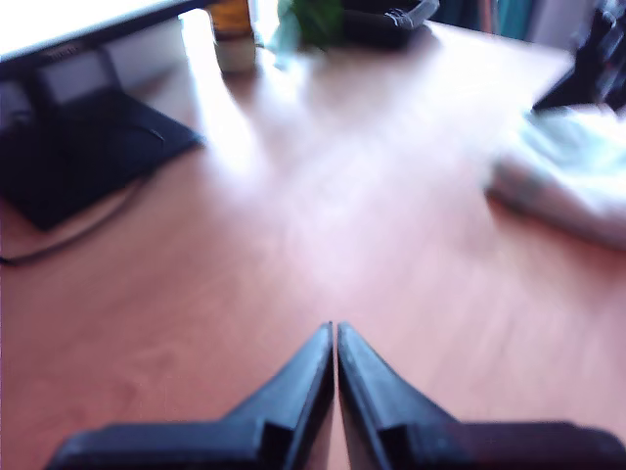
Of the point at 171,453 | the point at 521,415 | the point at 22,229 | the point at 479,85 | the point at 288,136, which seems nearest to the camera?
the point at 171,453

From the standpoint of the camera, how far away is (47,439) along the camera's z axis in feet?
0.830

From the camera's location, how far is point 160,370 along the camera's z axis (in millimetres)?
284

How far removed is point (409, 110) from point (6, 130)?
44.0 cm

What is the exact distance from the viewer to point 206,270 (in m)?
0.344

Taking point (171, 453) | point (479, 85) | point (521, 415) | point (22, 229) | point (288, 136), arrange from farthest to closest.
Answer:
1. point (479, 85)
2. point (288, 136)
3. point (22, 229)
4. point (521, 415)
5. point (171, 453)

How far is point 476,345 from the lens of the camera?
0.297 m

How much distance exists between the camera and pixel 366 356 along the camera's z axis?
0.349 ft

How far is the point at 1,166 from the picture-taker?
425mm

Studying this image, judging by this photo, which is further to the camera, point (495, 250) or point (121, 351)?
point (495, 250)

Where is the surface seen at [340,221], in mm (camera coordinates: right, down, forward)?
(18, -16, 384)

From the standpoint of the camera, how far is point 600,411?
0.264 m

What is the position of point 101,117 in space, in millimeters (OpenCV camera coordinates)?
(-240, -136, 489)

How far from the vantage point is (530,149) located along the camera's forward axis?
41.3cm

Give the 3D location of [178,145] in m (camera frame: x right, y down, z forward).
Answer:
(-0.145, -0.098, 0.456)

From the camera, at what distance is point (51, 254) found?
357 millimetres

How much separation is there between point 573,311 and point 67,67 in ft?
1.794

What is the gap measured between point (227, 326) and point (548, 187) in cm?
28.5

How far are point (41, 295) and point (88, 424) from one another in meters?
0.118

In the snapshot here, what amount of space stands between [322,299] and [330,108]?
11.16 inches

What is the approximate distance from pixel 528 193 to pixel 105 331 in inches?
13.86

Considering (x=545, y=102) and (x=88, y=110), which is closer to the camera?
(x=545, y=102)
